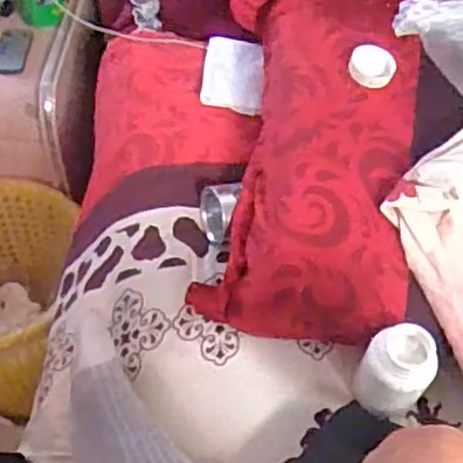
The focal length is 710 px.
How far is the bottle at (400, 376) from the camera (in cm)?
55.1
